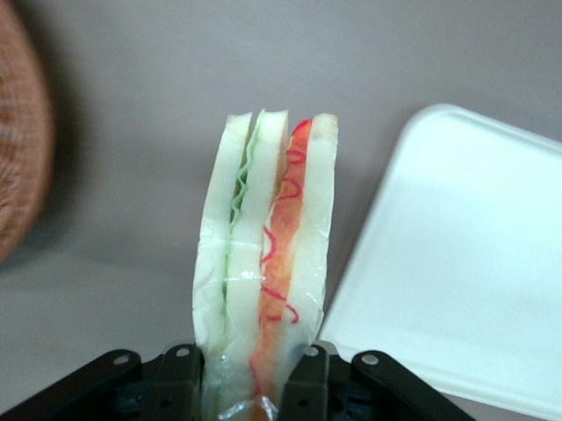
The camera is 29 cm above the table.
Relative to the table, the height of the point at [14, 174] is 4 cm.
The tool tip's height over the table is 15 cm.
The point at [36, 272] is 0 cm above the table.
